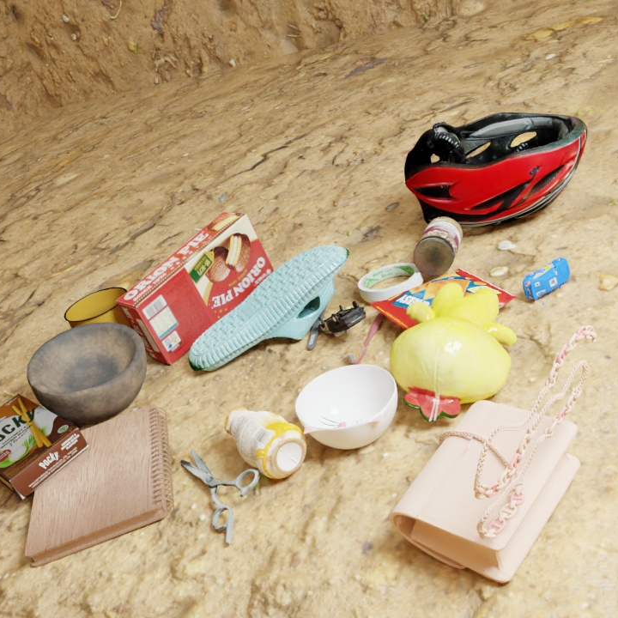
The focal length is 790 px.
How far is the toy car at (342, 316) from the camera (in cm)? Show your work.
Endpoints: (322, 332), (360, 305)
Actual size ≈ 6.3 cm
Size in pixels = √((360 − 322)² + (332 − 305)²) = 47 px
Distance from the camera = focal length × actual size ÷ size in pixels = 790 × 6.3 ÷ 47 = 105.9 cm
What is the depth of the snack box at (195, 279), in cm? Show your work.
Endpoints: (140, 336), (257, 236)
Actual size ≈ 23.2 cm
Size in pixels = √((257 − 140)² + (336 − 236)²) = 154 px
Distance from the camera = focal length × actual size ÷ size in pixels = 790 × 23.2 ÷ 154 = 119.0 cm
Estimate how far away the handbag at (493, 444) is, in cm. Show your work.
Endpoints: (593, 331), (440, 562)
Actual size ≈ 23.9 cm
Size in pixels = √((593 − 440)² + (562 − 331)²) = 277 px
Distance from the camera = focal length × actual size ÷ size in pixels = 790 × 23.9 ÷ 277 = 68.2 cm
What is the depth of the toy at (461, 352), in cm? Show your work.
Endpoints: (451, 283), (451, 417)
Actual size ≈ 15.3 cm
Size in pixels = 417 − 283 = 134 px
Distance from the camera = focal length × actual size ÷ size in pixels = 790 × 15.3 ÷ 134 = 90.2 cm
